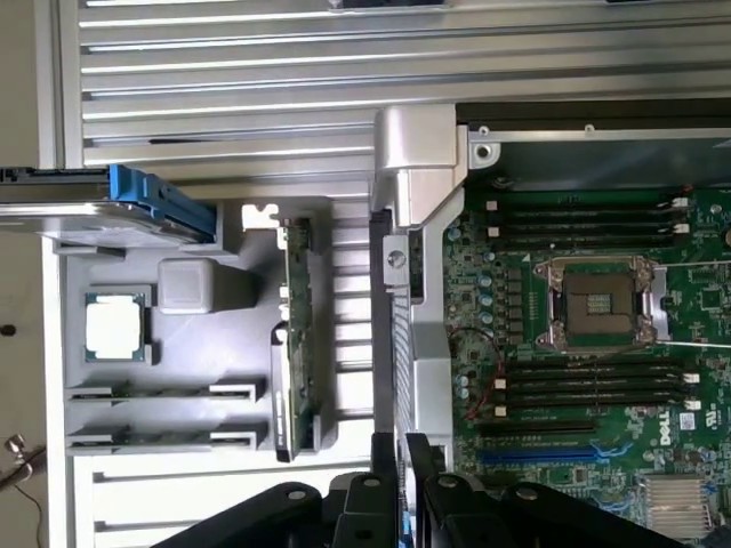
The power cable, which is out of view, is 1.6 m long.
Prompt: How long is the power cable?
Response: The power cable is 1.6 m long.

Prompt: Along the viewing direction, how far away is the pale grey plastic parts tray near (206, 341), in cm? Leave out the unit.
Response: 36.5

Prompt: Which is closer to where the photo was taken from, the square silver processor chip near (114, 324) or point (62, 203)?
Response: point (62, 203)

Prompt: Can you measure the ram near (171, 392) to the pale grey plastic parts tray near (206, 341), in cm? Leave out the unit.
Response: 4.7

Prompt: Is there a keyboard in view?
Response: No, there isn't.

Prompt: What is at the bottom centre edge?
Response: It's a black robot gripper with two fingers.

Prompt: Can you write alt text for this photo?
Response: A gripper hovers above an open Dell computer and a grey tray of computer parts.

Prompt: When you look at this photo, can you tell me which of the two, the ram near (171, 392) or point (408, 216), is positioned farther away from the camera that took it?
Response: ram near (171, 392)

